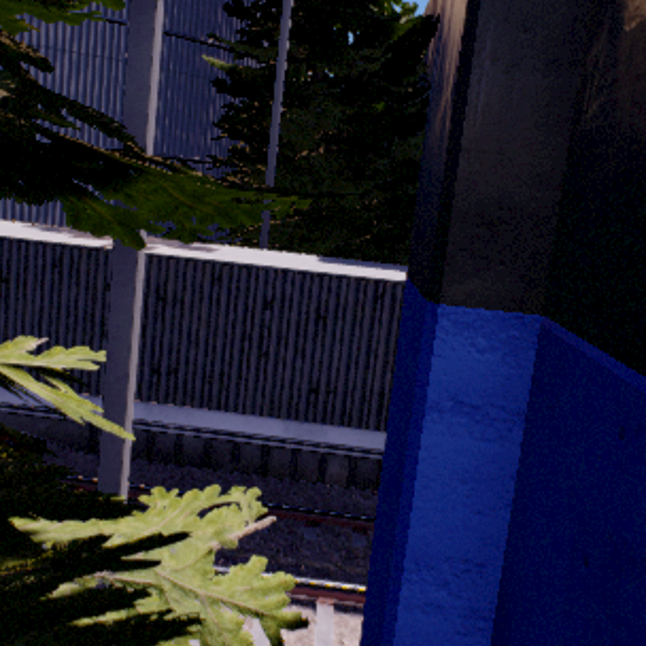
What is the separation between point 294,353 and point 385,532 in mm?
7015

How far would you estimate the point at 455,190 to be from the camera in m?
2.95

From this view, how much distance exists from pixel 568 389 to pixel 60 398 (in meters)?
2.83

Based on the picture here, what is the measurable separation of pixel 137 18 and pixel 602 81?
305 cm

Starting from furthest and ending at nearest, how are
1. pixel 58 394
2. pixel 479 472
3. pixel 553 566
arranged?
pixel 58 394
pixel 479 472
pixel 553 566

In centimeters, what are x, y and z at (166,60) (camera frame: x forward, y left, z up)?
(1690, 402, 675)

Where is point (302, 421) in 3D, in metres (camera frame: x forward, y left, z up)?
(10.79, 0.33, -1.53)

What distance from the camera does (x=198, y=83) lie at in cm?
1767

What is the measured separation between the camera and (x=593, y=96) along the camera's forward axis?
2.65m

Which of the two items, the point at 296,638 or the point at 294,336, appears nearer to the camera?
the point at 296,638

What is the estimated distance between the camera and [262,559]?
4.14 m

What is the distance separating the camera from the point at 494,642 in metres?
3.30

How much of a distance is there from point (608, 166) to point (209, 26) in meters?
17.2

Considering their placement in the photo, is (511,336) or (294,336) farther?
(294,336)

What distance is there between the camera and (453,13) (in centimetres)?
318

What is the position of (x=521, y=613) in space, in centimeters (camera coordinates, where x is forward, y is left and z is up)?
(295, -82, -120)

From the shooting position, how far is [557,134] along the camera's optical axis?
2895mm

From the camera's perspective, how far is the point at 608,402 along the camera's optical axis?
2.28 meters

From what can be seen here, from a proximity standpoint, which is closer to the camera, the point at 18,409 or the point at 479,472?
the point at 479,472

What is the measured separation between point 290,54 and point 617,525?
14986 mm

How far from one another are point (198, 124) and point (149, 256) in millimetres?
8747

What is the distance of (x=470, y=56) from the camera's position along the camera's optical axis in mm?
2845

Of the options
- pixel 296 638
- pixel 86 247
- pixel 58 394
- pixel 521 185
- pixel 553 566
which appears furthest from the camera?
pixel 86 247
